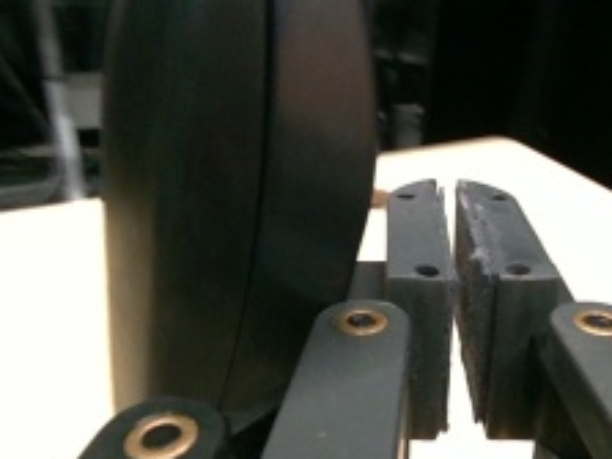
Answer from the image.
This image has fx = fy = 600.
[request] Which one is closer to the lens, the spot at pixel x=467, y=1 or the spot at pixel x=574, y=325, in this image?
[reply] spot at pixel x=574, y=325
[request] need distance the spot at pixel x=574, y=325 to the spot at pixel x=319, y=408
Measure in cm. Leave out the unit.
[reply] 3.4
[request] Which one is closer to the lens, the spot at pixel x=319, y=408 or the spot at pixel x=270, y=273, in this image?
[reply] spot at pixel x=319, y=408
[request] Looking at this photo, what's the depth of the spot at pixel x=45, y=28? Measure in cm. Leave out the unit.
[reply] 154.7
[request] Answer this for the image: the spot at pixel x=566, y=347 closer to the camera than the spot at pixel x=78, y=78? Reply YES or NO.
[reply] YES
